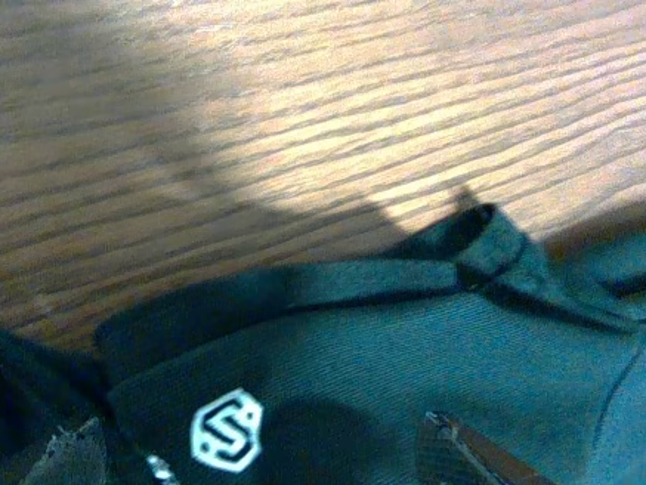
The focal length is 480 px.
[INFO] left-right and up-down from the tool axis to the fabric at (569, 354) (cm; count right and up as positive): (10.2, -2.2)
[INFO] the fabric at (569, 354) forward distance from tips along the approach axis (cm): 5.7
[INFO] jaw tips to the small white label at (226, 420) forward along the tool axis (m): 0.017
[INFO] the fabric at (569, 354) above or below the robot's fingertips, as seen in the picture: above
